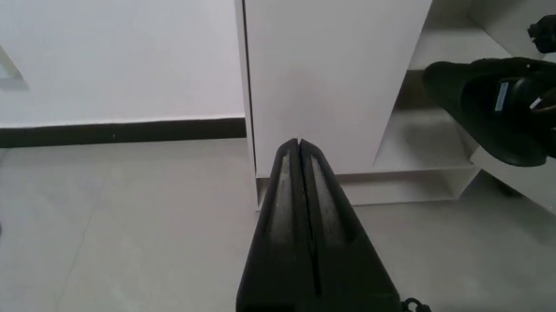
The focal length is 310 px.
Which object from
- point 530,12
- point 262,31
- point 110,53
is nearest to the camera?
point 262,31

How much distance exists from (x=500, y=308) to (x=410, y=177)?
0.867ft

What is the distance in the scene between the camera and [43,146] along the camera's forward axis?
0.666 m

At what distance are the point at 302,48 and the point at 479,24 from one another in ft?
1.166

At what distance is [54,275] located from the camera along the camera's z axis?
508mm

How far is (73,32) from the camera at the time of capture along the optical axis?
1.698ft

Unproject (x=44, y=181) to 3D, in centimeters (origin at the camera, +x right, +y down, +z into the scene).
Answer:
(-48.6, 5.3, 61.9)

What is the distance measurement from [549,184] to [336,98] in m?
0.349

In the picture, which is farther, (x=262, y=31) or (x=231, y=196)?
(x=231, y=196)

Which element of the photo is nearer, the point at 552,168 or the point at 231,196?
the point at 552,168

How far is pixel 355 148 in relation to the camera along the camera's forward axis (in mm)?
481

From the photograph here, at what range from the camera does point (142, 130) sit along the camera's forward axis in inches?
25.77

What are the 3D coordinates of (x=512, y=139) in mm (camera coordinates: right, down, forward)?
(226, -16, 295)

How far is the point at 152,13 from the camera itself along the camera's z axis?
0.508m

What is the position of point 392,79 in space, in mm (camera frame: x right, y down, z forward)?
(145, -97, 391)

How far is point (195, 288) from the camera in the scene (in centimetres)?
50.3

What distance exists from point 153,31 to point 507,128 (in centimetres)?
53.2

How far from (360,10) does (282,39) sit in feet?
0.285

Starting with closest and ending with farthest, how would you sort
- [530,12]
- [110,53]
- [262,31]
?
[262,31] < [530,12] < [110,53]

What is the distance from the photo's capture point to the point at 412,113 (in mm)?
588

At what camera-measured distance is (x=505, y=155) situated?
289 millimetres

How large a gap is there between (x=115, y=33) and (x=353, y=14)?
41.6 cm

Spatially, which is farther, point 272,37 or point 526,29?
point 526,29
